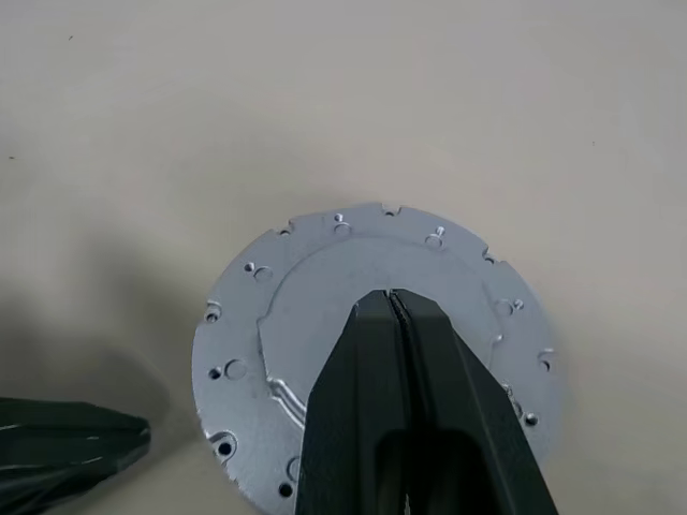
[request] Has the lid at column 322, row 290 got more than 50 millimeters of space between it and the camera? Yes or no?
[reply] yes
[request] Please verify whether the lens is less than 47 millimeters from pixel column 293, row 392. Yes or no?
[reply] no
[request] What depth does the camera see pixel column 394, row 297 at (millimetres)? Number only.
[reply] 93
